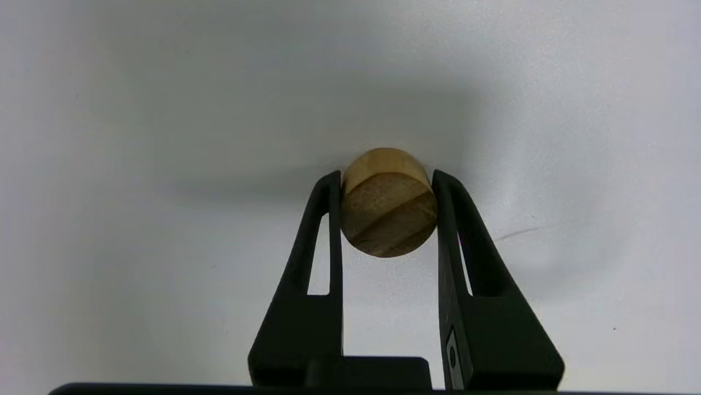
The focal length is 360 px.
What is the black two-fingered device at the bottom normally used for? Gripping and picking up objects
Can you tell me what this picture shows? A black two-fingered gripper holds a small round wooden piece above a plain, pale surface.
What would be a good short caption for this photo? Gripper holding a wooden cylinder
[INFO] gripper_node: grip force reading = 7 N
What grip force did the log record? The log recorded a grip force of 7 N.
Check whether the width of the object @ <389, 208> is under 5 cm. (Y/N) Y
